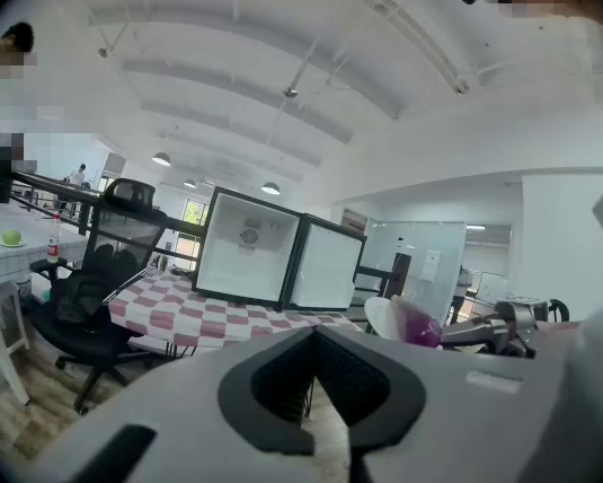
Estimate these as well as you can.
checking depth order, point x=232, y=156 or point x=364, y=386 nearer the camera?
point x=364, y=386
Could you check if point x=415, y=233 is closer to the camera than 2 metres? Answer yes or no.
No
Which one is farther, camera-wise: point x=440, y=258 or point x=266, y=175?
point x=266, y=175
